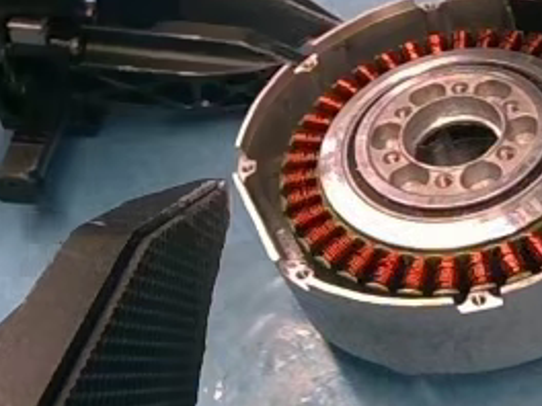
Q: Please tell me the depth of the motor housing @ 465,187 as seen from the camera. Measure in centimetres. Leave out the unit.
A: 16.1
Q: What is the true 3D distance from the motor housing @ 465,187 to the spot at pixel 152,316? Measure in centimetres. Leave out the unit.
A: 9.4
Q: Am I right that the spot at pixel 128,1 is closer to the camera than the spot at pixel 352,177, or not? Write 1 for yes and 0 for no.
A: 0
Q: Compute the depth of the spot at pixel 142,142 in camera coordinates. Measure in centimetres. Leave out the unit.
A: 24.9
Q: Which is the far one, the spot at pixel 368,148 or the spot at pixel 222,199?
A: spot at pixel 368,148
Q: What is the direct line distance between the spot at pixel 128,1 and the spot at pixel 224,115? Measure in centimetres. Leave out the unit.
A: 4.5
